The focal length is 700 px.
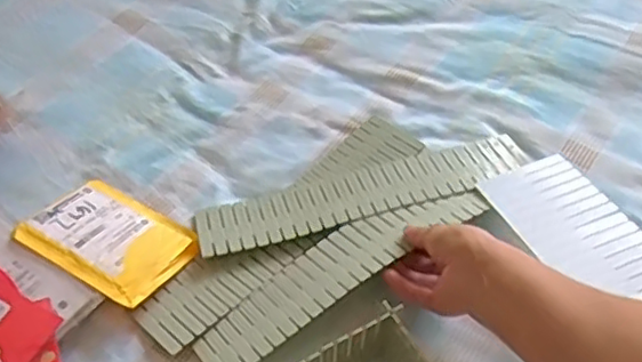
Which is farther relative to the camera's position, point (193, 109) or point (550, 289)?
point (193, 109)

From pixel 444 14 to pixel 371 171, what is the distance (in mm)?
247

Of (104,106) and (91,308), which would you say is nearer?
(91,308)

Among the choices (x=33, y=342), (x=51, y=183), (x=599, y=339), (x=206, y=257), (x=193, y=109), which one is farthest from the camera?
(x=193, y=109)

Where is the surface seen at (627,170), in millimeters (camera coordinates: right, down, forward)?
(298, -10, 680)

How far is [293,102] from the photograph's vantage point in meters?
0.743

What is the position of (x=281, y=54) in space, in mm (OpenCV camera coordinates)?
(-44, -143, 786)

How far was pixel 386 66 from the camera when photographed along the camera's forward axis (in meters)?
0.761

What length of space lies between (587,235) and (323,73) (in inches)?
13.02

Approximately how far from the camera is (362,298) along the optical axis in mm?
567

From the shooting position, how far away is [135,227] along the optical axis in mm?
627

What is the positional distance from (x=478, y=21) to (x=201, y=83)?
32.3cm

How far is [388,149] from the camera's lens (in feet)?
2.283

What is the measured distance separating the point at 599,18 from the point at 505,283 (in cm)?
48.6

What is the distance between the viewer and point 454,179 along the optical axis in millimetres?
652

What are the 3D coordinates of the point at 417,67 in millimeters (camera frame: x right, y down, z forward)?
(105, -123, 760)

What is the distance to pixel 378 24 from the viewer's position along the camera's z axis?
0.803m

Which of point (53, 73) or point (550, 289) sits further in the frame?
point (53, 73)

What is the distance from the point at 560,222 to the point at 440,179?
0.115 m

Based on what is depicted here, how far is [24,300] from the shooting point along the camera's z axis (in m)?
0.552

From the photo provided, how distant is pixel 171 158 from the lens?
2.292ft

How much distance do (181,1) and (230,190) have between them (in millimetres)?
276

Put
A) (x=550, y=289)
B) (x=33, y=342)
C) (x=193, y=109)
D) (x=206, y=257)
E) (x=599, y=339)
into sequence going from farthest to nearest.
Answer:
(x=193, y=109) > (x=206, y=257) > (x=33, y=342) > (x=550, y=289) > (x=599, y=339)
